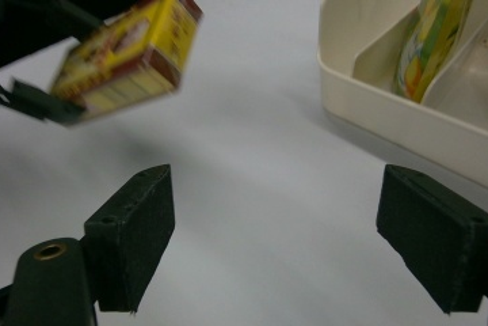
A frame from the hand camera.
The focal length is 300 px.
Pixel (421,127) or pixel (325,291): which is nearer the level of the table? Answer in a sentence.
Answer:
Pixel (325,291) is lower.
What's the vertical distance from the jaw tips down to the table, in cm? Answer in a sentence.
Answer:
The tips are 9.2 cm up.
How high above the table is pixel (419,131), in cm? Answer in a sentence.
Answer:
It's 3.1 cm up.
